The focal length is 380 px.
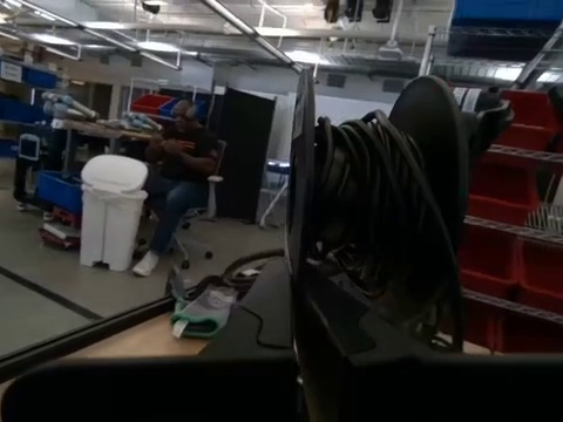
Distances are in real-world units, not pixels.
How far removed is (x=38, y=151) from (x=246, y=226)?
2289mm

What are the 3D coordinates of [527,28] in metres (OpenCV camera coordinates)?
(1.001, -0.744, 1.584)

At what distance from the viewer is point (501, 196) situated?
1.775 meters

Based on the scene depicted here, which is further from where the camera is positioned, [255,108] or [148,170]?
[255,108]

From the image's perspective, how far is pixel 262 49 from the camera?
4.953 m

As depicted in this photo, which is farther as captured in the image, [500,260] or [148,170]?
[148,170]

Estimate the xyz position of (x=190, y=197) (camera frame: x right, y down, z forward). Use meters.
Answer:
(-0.733, -0.108, 3.026)

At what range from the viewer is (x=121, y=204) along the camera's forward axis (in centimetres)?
263.5

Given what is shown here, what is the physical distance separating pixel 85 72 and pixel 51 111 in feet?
6.757

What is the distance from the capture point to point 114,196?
2575 mm

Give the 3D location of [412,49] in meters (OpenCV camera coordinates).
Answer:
(1.368, -1.692, 4.037)

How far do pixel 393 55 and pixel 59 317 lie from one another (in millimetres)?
3960

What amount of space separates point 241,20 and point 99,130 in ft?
7.139

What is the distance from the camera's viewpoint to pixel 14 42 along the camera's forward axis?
4.895 m

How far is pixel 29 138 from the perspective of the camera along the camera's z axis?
3.426m

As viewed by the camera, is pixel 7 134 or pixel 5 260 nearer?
pixel 5 260

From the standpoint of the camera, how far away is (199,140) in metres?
3.130

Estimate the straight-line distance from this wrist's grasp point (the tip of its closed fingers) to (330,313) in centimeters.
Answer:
3.5

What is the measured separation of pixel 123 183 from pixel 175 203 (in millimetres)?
447

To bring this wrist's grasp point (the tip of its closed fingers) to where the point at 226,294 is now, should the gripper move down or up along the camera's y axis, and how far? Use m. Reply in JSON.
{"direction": "down", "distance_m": 0.122}

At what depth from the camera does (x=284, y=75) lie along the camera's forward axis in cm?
518.1

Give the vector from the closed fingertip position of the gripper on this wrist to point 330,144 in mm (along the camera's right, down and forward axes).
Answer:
(9, -39, 3)

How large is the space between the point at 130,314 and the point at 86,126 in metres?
3.329

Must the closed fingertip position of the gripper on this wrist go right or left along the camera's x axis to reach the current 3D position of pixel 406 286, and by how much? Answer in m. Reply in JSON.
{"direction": "right", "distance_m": 0.033}

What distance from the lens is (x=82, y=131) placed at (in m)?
3.352

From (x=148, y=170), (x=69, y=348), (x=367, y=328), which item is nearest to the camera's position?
(x=367, y=328)

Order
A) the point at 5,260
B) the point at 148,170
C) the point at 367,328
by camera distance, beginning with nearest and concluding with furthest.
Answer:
the point at 367,328
the point at 5,260
the point at 148,170
